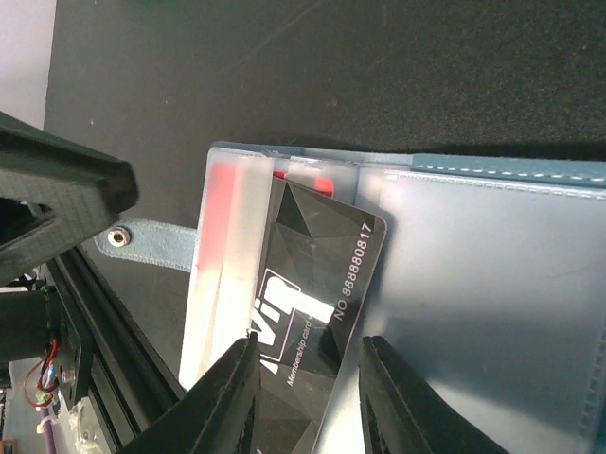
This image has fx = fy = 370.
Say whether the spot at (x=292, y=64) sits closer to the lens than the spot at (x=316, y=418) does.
No.

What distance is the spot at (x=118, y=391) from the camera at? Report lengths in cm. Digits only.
25

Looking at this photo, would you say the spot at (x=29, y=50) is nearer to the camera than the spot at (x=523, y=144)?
No.

